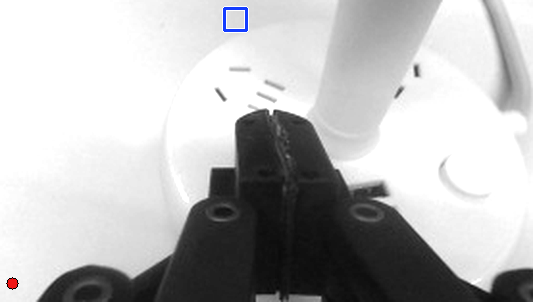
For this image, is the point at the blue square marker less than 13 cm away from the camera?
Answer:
no
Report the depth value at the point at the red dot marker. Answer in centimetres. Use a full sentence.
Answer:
Looking through the camera, the point at the red dot marker is about 13.2 cm away.
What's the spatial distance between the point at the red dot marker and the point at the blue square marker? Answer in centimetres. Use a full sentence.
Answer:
A string stretched from the point at the red dot marker to the point at the blue square marker would measure 15.3 cm.
